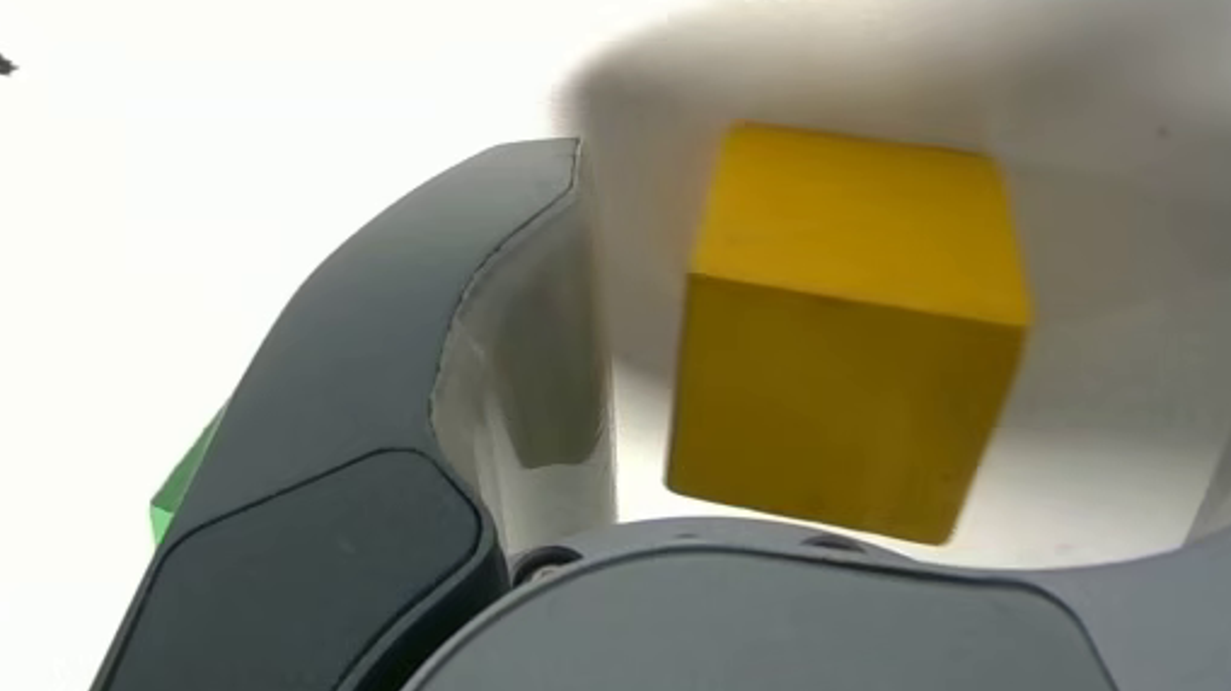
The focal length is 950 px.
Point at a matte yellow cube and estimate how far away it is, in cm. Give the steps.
Location: (857, 281)
Opposite edges: (688, 298), (1016, 361)
Size in the image = sqrt((1016 - 688)^2 + (361 - 298)^2) = 334 px
Actual size: about 3.9 cm
Depth = focal length * actual size / size in the image = 950 * 3.9 / 334 = 11.1 cm
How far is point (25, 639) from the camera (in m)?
0.316
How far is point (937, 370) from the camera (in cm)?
11.2
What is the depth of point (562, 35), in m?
0.144
